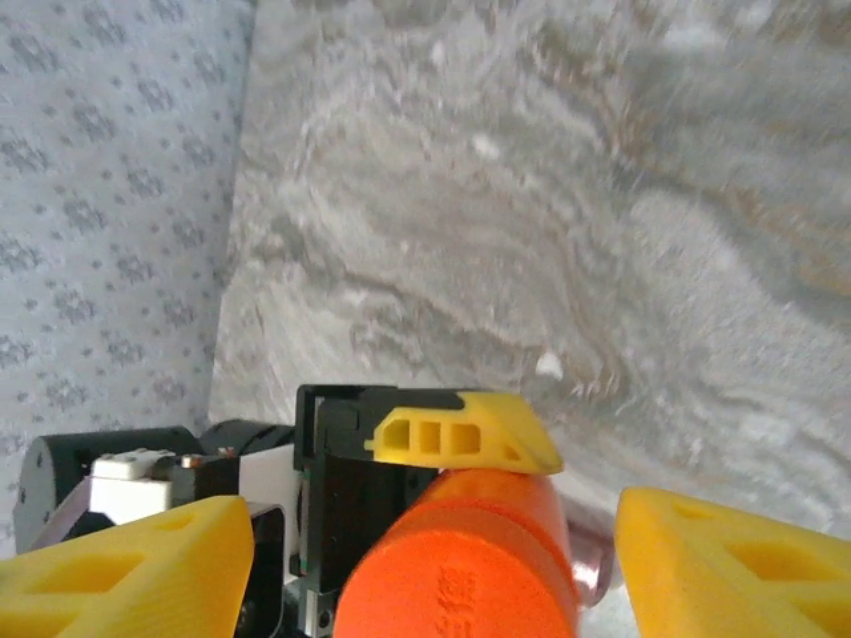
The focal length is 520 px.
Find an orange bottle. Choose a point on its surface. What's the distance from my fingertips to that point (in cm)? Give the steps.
Where the fingertips would meet: pixel (433, 516), depth ≈ 9.3 cm
Orange bottle: pixel (474, 564), depth ≈ 10.1 cm
Forward = object depth - fingertip depth = 10.1 - 9.3 = 0.8 cm
Right of the fingertips ≈ 0.8 cm
Down from the fingertips ≈ 1.3 cm
Distance = √(forward² + right² + down²) = √(0.8² + 0.8² + 1.3²) = 1.7 cm
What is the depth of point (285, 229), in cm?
61.6
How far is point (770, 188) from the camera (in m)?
0.275
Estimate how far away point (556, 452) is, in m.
0.174
